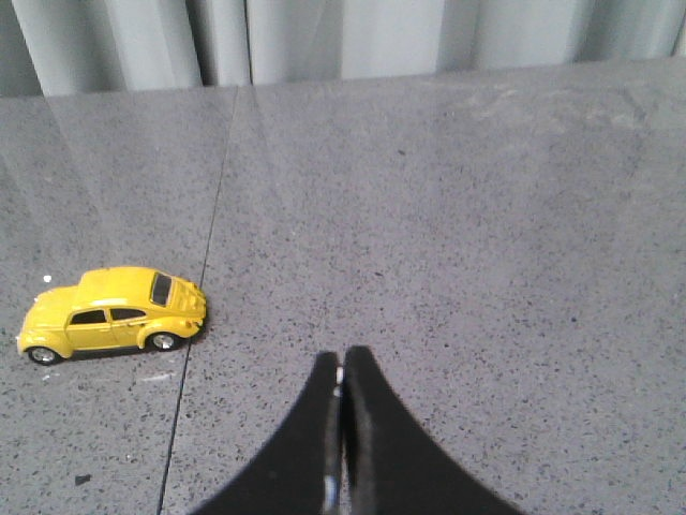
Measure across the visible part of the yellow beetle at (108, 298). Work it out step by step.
True span ≈ 4.8 cm
Edges: (105, 268), (114, 348)
Span in the image = √((114 - 105)² + (348 - 268)²) = 81 px
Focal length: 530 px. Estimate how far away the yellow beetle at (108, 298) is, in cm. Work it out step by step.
Depth = focal length × true span / span in the image = 530 × 4.8 / 81 = 31.4 cm
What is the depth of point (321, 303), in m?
0.349
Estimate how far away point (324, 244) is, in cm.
39.6
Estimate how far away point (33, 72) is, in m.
0.662
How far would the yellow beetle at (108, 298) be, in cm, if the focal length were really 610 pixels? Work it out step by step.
Depth = focal length × true span / span in the image = 610 × 4.8 / 81 = 36.1 cm
